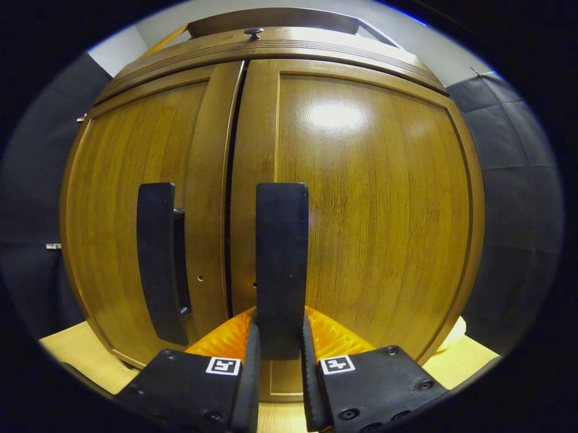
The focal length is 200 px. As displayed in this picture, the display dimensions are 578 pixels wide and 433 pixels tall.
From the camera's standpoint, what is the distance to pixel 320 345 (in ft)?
0.255

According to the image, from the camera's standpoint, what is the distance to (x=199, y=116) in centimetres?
12.8

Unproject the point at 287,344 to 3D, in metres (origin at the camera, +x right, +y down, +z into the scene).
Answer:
(0.001, 0.090, 0.094)

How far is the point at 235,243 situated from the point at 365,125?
0.488ft

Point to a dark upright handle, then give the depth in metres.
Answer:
[282, 252], 0.095 metres

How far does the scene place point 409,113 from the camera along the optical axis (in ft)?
0.455

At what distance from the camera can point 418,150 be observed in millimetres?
137

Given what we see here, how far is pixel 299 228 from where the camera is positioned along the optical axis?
0.312 feet

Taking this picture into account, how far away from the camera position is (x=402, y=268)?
13.5cm

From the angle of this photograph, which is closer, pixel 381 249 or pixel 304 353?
pixel 304 353

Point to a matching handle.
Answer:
(159, 258)

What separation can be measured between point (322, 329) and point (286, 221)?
75 mm

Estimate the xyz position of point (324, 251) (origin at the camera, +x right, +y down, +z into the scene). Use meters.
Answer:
(0.026, 0.028, 0.134)

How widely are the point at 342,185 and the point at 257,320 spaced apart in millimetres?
117

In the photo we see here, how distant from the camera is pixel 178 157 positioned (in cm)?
13.0

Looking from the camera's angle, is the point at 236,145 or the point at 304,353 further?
the point at 236,145

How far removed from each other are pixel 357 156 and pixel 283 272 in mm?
111

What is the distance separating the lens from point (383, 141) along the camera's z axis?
0.450 feet
